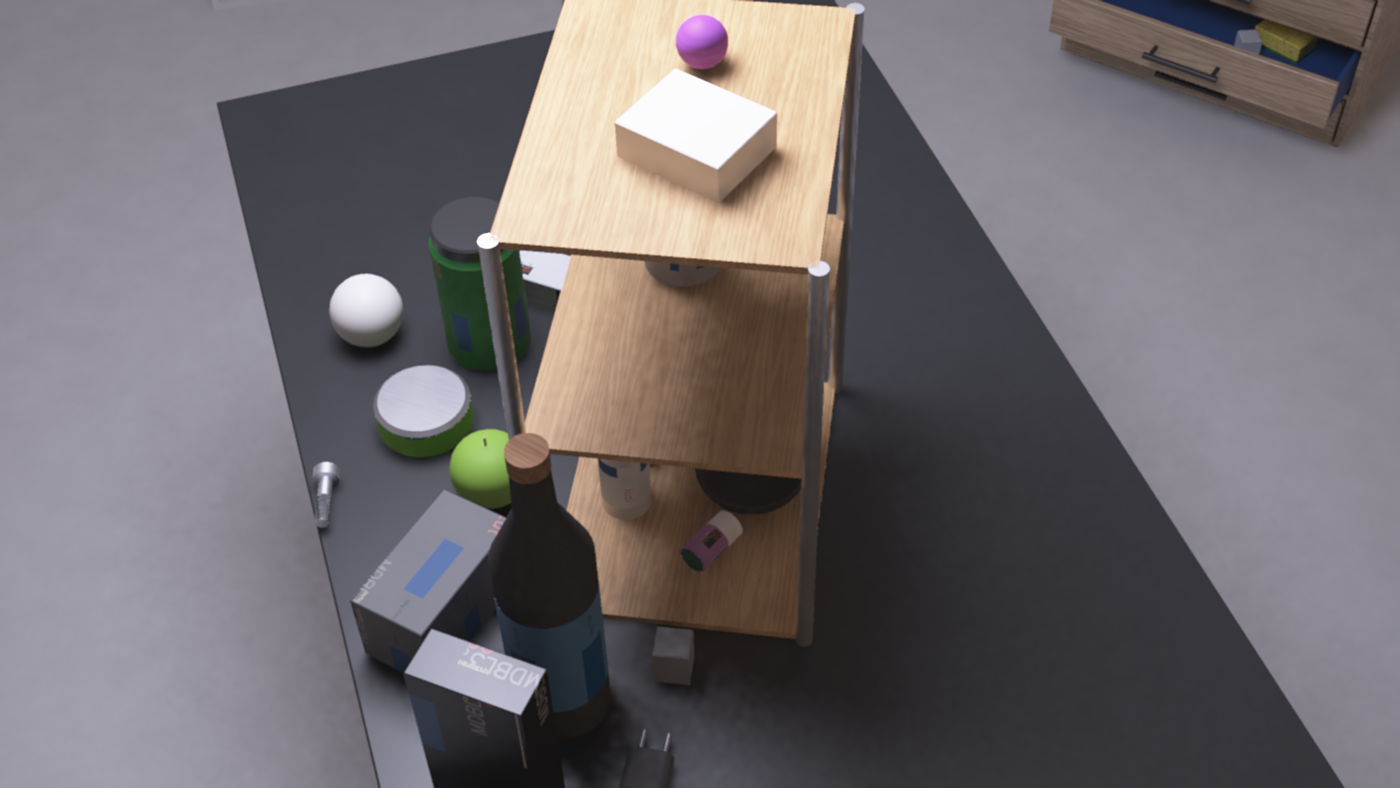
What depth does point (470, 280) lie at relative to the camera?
5.032 feet

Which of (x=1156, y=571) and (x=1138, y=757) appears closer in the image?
(x=1138, y=757)

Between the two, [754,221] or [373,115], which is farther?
[373,115]

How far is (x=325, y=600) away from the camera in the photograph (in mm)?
2416

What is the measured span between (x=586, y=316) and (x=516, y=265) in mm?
201

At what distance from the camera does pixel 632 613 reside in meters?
1.437

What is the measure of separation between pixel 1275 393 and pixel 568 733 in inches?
63.21

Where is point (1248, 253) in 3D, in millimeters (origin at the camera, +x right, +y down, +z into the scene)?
(872, -223, 2828)

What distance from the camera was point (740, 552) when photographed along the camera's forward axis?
4.841ft

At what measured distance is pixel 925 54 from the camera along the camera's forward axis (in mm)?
3186

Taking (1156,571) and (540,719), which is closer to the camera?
(540,719)

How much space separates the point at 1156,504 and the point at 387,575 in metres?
0.644

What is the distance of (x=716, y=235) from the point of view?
1.139 m

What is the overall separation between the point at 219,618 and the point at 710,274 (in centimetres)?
126.7

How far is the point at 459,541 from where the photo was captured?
1405 millimetres

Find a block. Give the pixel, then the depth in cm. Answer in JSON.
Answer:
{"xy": [673, 655], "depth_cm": 137.1}

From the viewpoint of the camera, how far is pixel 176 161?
3033 millimetres

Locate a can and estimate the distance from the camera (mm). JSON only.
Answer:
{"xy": [423, 411], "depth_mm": 1549}

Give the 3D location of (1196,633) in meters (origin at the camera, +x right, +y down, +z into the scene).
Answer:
(0.397, 0.191, 1.420)
